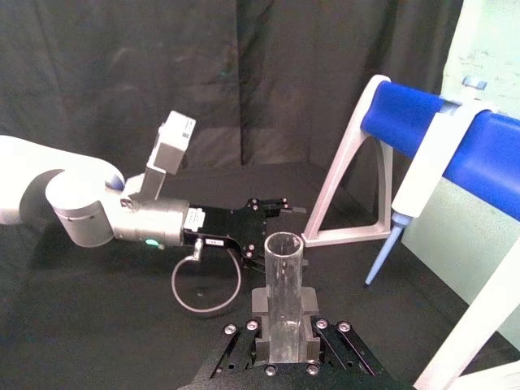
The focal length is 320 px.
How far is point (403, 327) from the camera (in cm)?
40.7
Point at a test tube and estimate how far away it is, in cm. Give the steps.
Position in the image: (284, 247)
Edges: (267, 297), (301, 297)
Size in pixels = 301 - 267 = 34 px
Physical size: about 1.5 cm
Depth = focal length * physical size / size in pixels = 320 * 1.5 / 34 = 14.1 cm
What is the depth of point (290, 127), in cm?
81.0
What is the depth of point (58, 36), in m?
0.60
